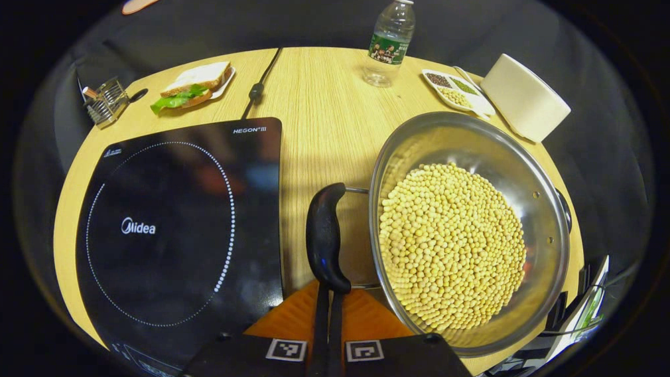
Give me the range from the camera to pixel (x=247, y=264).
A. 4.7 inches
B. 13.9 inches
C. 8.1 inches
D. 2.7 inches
A. 4.7 inches
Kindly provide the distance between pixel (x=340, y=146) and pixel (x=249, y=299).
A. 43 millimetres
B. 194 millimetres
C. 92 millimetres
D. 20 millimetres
B. 194 millimetres
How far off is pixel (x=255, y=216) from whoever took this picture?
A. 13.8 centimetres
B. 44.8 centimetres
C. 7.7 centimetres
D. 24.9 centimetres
A. 13.8 centimetres
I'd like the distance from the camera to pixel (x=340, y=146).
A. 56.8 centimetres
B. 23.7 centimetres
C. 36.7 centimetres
B. 23.7 centimetres
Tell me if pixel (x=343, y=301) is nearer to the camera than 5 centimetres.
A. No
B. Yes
A. No
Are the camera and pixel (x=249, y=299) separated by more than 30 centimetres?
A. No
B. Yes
A. No
